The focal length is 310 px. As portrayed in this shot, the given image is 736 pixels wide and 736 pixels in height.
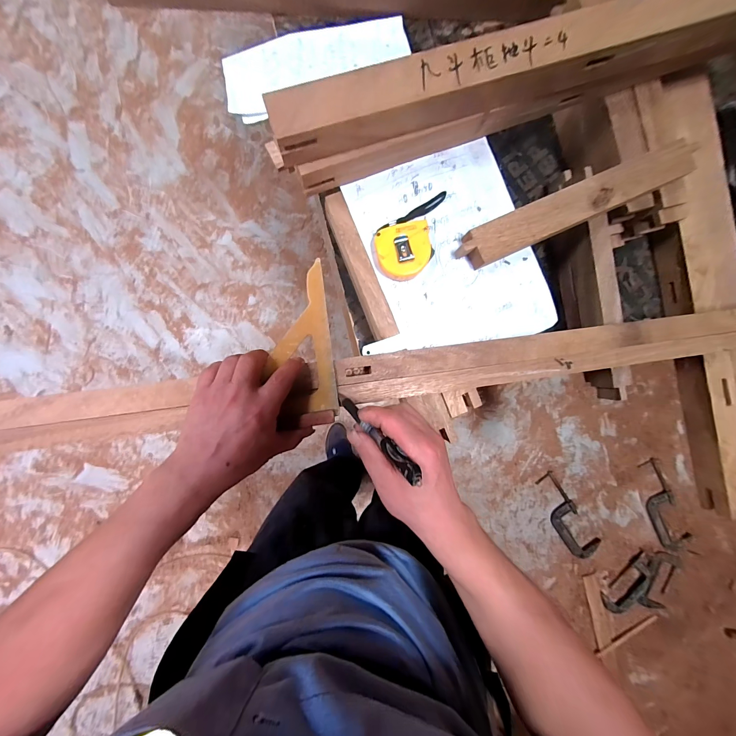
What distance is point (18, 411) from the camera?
324 millimetres

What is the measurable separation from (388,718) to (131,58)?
6.066 feet

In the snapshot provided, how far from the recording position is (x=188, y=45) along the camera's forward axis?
115.4cm

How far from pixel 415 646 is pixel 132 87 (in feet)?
5.793

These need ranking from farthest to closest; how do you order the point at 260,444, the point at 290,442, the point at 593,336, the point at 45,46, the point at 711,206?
the point at 45,46, the point at 711,206, the point at 593,336, the point at 290,442, the point at 260,444

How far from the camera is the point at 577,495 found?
1.237 meters

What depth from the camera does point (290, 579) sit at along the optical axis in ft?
1.175

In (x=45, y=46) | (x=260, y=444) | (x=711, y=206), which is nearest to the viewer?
(x=260, y=444)

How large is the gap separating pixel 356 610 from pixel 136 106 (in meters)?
1.668

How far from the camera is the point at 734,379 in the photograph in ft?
1.588

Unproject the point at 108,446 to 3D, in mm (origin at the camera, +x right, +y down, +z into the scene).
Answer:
(-968, 294, 1162)

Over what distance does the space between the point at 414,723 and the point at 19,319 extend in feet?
5.384

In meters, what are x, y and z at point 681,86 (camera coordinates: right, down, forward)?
(0.490, -0.441, 0.487)

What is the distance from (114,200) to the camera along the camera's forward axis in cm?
113.5

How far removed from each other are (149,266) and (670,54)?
1.411 metres

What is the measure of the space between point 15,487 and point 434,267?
1.684 m

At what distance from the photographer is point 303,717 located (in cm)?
20.3

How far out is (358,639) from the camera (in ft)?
0.941

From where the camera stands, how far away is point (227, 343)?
1.193m

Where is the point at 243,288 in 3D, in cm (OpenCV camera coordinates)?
(-47.3, -30.3, 118.6)

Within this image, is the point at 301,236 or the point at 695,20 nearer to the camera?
the point at 695,20

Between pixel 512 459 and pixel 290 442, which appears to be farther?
pixel 512 459
